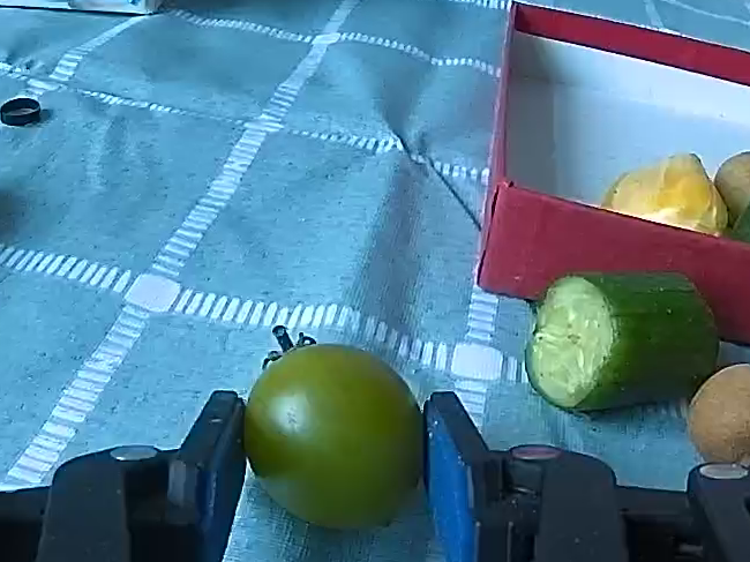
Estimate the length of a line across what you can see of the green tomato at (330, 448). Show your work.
Actual size: about 3.2 cm
Edge pixels: (311, 522), (356, 348)
Apparent size = sqrt((356 - 311)^2 + (522 - 348)^2) = 180 px
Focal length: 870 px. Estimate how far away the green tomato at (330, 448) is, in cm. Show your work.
Distance = focal length * actual size / apparent size = 870 * 3.2 / 180 = 15.5 cm
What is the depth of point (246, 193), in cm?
28.0
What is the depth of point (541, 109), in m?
0.36
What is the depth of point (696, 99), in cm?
38.3
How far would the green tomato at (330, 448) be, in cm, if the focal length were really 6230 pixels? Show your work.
Distance = focal length * actual size / apparent size = 6230 * 3.2 / 180 = 110.8 cm
